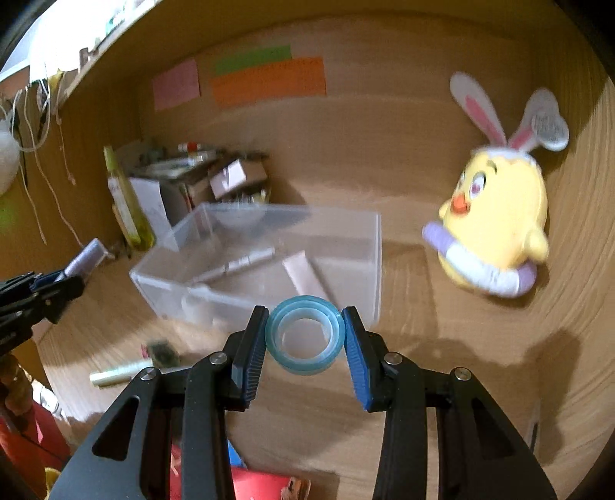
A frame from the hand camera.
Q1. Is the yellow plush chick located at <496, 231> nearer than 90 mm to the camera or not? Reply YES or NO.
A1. NO

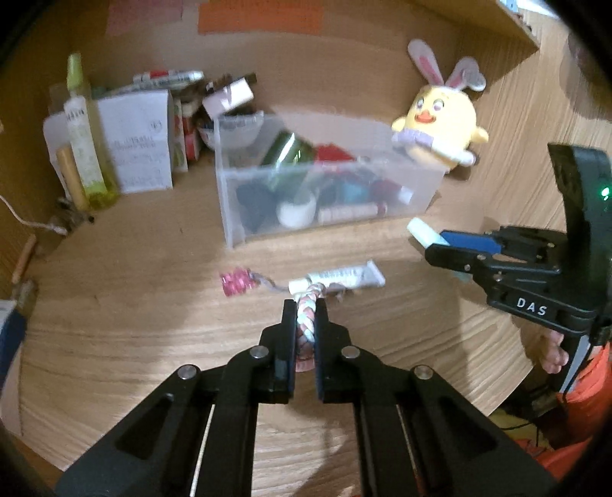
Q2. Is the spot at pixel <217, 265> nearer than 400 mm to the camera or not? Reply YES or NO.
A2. YES

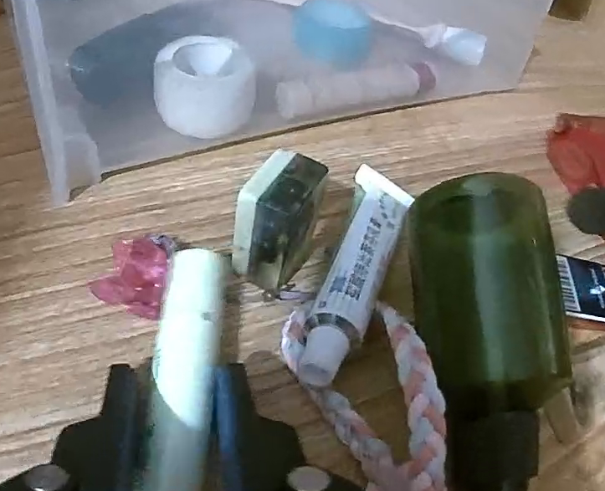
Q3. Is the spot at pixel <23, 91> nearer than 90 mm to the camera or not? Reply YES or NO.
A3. NO

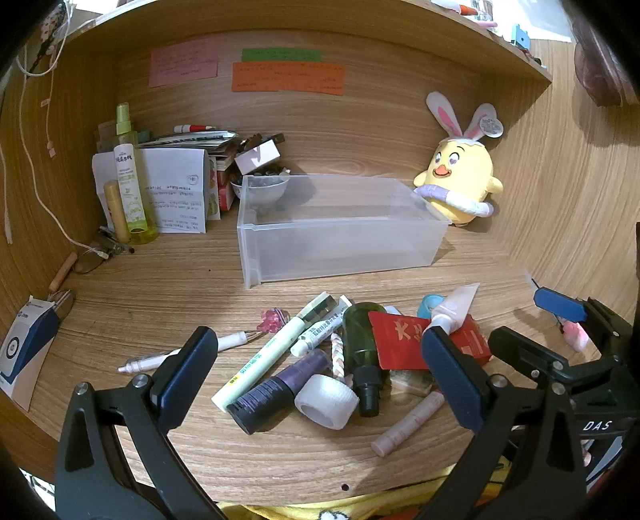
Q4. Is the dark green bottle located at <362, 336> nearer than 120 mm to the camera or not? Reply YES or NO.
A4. NO

